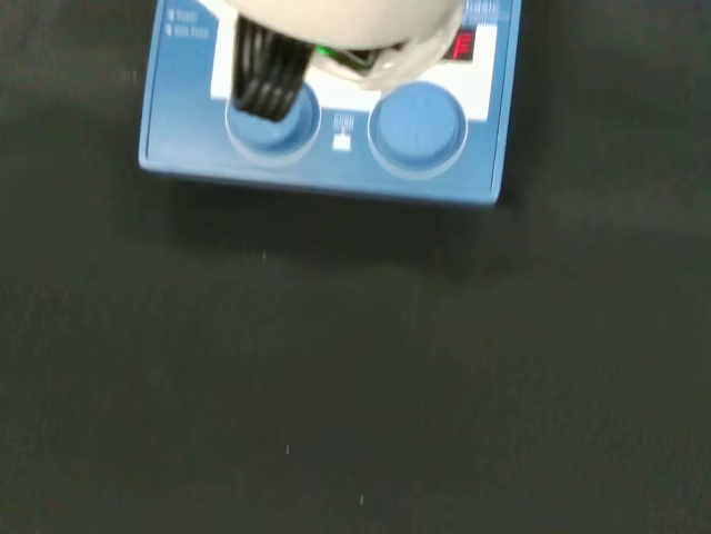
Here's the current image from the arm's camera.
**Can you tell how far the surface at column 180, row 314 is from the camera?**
approximately 0.303 m

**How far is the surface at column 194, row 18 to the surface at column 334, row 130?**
approximately 0.082 m

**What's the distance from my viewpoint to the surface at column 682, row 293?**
approximately 0.299 m

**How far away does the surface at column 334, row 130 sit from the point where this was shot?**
approximately 0.289 m

